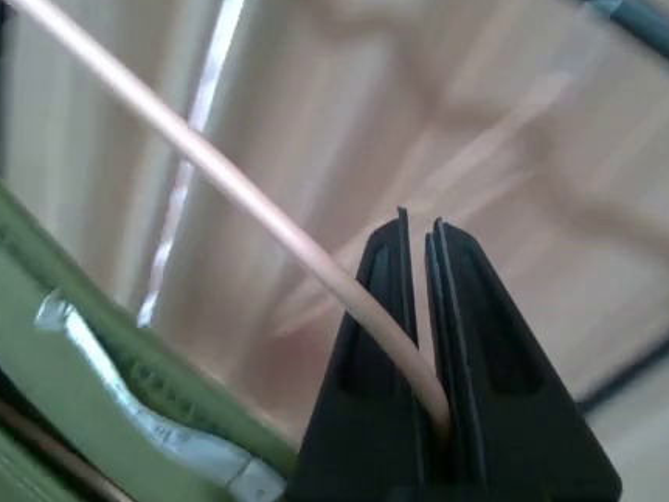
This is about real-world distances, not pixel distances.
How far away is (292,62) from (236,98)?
0.100 m

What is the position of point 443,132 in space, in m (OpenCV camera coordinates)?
(0.124, -0.133, 0.557)

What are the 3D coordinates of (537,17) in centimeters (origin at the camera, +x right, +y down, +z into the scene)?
(19.2, -22.0, 45.4)

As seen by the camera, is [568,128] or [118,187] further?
[118,187]

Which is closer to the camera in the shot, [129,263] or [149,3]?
[149,3]

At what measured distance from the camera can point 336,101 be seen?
61.5 centimetres

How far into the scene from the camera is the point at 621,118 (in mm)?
472

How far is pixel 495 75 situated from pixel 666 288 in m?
0.319

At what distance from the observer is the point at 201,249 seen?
2.640 feet

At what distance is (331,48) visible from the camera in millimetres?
569

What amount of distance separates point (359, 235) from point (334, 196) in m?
0.065

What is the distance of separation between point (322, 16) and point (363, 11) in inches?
1.78

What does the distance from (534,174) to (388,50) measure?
21.5 cm

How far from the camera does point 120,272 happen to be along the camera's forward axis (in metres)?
0.912

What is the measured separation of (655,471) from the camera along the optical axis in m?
0.709

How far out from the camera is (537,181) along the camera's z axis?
549 millimetres

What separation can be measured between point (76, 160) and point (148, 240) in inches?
6.30

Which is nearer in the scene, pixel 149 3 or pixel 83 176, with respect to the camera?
pixel 149 3

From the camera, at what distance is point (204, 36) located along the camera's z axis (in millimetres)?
596

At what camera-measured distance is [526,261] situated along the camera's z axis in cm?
60.2

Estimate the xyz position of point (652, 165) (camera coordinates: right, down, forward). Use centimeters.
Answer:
(32.3, -8.7, 47.4)
